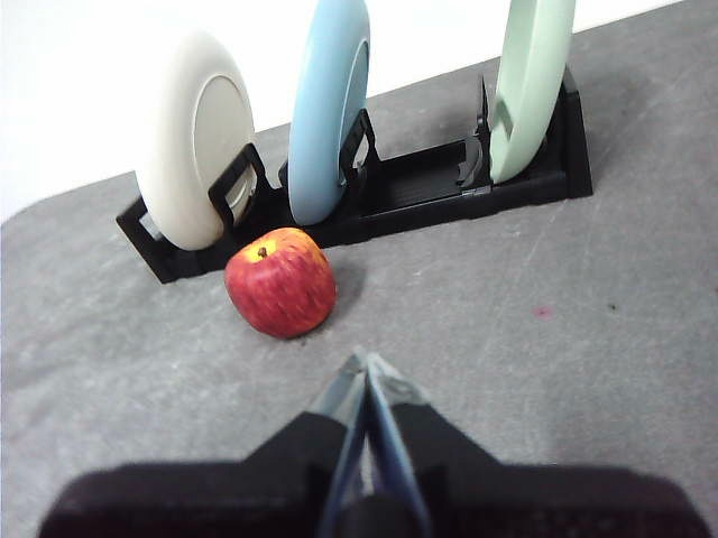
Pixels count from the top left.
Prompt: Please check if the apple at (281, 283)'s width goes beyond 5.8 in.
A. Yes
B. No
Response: B

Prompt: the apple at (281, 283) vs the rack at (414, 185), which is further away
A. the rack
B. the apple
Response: A

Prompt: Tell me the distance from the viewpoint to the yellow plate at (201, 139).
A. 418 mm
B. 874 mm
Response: A

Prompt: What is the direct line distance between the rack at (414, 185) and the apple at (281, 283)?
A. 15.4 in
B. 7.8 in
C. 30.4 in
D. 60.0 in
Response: B

